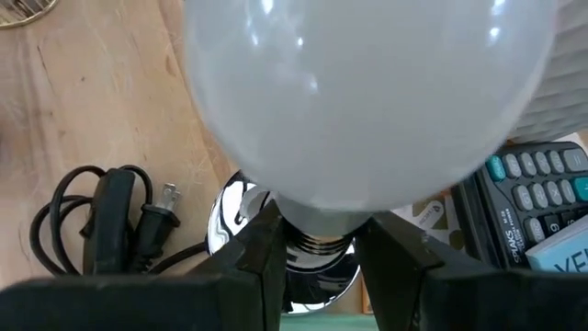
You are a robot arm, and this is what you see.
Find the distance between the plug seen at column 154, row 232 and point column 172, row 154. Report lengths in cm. 5.5 centimeters
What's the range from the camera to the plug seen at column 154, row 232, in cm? I'd estimate 16.7 centimeters.
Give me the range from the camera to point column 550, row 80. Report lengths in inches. Approximately 6.7 inches.
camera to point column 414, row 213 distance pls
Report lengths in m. I'd say 0.204 meters.
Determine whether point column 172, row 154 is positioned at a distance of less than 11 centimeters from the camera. nope
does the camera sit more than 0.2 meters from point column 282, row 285 nope
